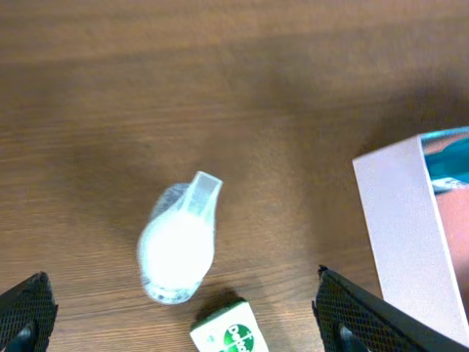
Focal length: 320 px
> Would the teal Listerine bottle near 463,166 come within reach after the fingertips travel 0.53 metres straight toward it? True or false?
True
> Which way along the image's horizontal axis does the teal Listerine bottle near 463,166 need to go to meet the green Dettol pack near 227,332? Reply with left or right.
left
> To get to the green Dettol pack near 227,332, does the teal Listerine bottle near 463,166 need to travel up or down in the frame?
down
